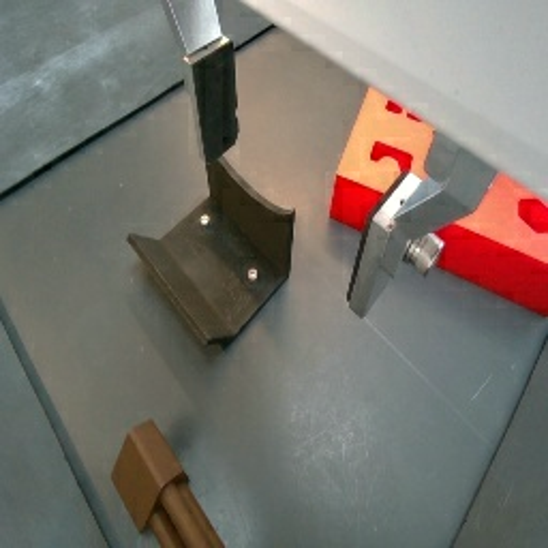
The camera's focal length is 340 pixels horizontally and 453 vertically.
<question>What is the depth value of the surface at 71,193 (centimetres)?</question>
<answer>39</answer>
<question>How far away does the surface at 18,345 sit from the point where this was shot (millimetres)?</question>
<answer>309</answer>
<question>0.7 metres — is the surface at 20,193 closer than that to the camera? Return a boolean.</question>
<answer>true</answer>
